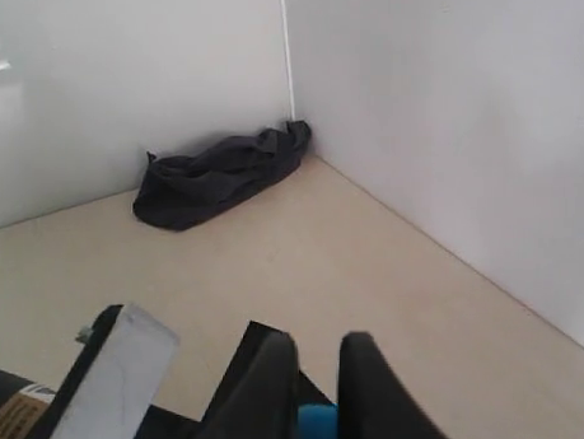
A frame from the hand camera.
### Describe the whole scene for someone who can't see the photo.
A crumpled black cloth lies on a plain beige surface, close to where two pale grey walls meet in a corner. At the bottom of the view are dark, blurry gripper fingers with a bit of blue between them. To the lower left are some dark items, a light grey flat-faced piece and a brownish patch with printing.

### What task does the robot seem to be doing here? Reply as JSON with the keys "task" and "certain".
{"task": "possibly approaching a crumpled piece of fabric to pick it up or fold it", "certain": false}

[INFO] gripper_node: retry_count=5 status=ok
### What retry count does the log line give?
The log line gives a retry count of 5.

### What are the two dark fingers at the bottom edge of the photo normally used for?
Gripping and holding objects

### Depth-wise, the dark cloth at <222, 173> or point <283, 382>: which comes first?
point <283, 382>

